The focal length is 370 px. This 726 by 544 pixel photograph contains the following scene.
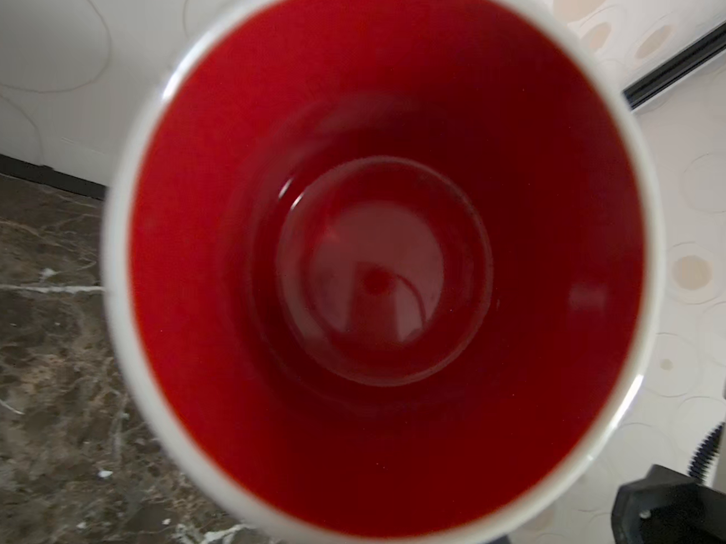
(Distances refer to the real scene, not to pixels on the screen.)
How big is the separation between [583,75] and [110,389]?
0.380 m

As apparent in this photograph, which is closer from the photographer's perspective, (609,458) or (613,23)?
(613,23)

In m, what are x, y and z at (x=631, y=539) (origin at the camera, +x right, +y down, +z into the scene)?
(0.061, 0.058, 0.076)

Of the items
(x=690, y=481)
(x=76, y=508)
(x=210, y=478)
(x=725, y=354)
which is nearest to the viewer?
(x=210, y=478)

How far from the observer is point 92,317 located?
353mm

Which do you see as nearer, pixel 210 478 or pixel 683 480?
pixel 210 478

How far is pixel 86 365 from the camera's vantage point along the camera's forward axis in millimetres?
330

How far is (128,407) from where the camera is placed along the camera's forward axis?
336 mm

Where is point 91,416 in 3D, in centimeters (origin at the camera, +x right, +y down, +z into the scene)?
(-19.7, 10.1, 31.4)

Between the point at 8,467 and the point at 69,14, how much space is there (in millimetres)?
297

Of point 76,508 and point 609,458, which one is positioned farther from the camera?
point 609,458

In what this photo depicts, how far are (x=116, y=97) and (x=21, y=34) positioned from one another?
68 mm

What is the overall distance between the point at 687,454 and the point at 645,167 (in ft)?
2.495

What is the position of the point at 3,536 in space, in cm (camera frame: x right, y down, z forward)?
(-20.4, 14.3, 25.3)

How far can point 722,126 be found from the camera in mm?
563

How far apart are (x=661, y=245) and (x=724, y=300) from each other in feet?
2.432

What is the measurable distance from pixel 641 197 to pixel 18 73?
44.4 cm

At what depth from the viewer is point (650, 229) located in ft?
0.181

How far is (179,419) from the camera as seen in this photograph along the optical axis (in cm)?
5.6

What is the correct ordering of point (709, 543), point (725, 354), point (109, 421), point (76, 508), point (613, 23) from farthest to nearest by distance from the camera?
point (725, 354) → point (613, 23) → point (109, 421) → point (76, 508) → point (709, 543)

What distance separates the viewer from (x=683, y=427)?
1.800 feet

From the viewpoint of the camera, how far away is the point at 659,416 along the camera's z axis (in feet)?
1.867

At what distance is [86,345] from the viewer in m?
0.337
